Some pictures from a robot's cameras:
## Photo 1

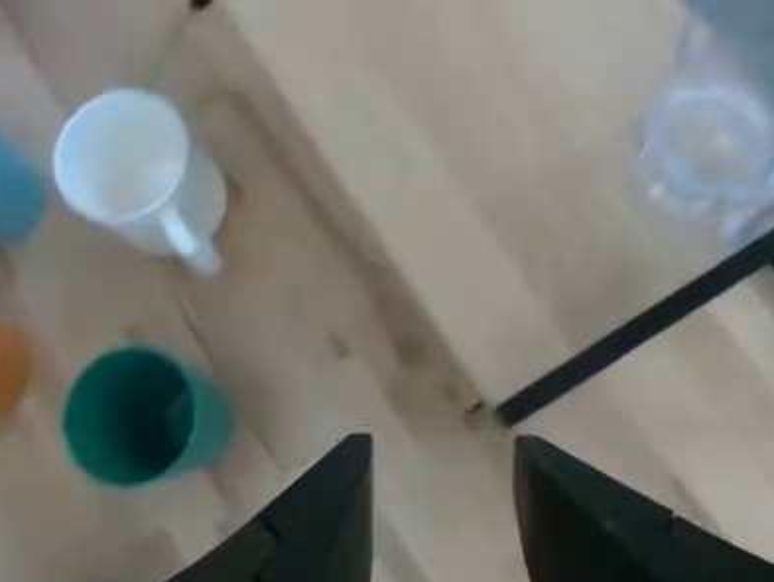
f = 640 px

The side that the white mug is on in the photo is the left.
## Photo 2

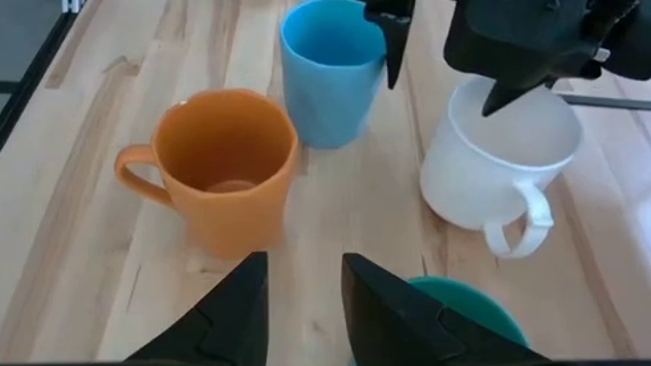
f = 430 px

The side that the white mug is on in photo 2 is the right.
